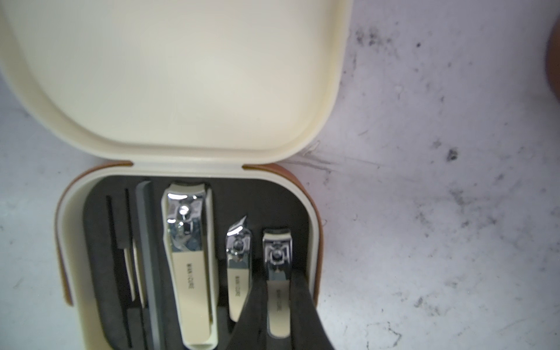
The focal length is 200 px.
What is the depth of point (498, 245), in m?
0.113
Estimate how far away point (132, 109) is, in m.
0.070
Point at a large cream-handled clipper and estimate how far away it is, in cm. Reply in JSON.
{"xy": [185, 201], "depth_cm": 8.0}
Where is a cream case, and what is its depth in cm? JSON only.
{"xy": [191, 89], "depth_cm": 6.8}
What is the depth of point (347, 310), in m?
0.117
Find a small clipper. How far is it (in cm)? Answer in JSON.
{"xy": [238, 239], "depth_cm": 8.7}
